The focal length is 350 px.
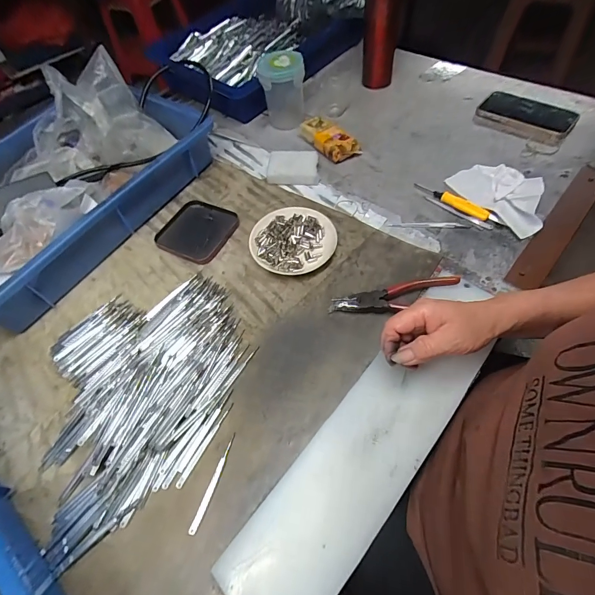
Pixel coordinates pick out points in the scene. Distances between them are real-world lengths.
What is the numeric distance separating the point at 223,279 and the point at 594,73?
58.63 inches

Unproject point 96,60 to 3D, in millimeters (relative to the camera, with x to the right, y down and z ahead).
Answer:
(-295, -347, 517)

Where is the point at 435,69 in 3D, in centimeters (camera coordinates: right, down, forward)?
(26.8, -44.1, 68.8)

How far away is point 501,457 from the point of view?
271 millimetres

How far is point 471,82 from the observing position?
62.9cm

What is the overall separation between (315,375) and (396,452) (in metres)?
0.113

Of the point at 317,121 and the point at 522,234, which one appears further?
the point at 317,121

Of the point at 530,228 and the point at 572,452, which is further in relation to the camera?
the point at 530,228

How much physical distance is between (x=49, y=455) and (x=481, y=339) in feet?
1.472

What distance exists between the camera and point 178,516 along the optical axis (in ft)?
1.093

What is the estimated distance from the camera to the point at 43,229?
1.533 ft

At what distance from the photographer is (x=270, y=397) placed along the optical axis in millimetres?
390

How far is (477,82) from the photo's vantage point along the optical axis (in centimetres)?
62.1

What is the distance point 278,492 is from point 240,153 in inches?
21.02

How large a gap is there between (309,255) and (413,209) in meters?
0.171

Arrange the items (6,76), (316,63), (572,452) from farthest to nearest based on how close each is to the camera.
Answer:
(6,76) → (316,63) → (572,452)

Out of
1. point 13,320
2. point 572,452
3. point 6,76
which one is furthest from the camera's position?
point 6,76

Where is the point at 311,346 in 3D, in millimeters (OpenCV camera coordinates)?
(17, 58, 421)

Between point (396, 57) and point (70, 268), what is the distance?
2.274ft

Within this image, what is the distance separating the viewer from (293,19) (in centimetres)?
69.3

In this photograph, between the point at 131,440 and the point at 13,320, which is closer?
the point at 131,440

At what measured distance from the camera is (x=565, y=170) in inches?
19.93

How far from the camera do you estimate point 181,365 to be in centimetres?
39.8
